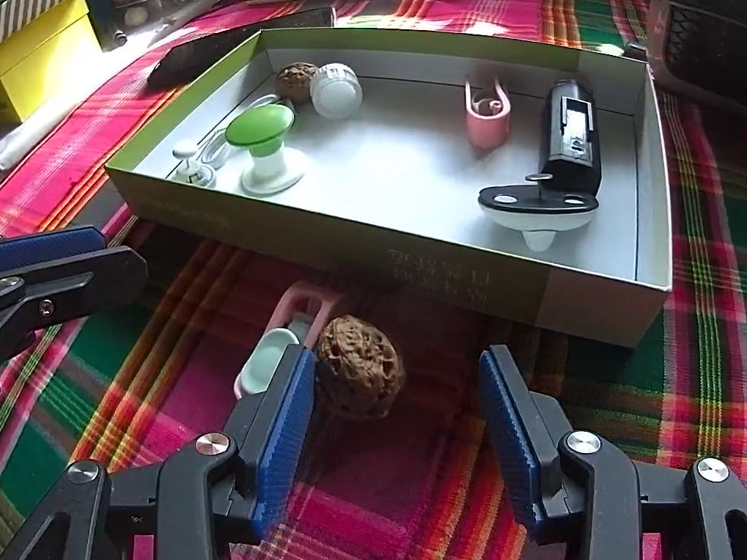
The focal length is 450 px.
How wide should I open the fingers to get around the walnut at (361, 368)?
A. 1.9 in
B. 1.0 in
B.
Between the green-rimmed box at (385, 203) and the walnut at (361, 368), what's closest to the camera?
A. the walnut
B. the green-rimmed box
A.
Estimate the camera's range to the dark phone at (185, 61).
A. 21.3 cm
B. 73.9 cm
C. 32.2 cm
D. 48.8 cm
C.
